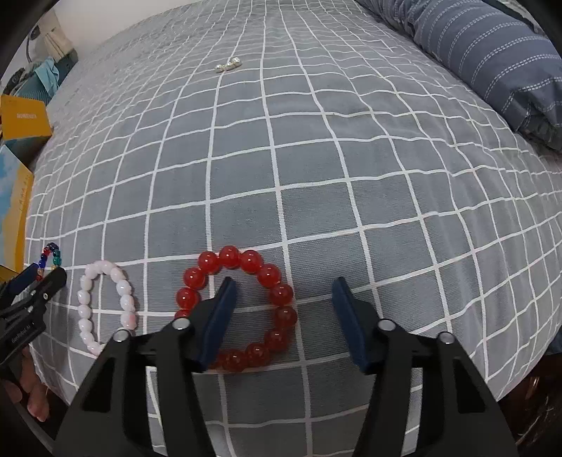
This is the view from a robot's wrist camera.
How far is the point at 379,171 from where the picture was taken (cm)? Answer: Around 15.0 cm
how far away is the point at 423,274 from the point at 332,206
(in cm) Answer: Around 7.8 cm
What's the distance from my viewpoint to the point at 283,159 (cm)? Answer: Around 15.4 cm
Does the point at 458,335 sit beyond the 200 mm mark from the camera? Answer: No
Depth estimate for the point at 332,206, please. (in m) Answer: Around 0.141 m
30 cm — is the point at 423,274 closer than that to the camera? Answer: Yes
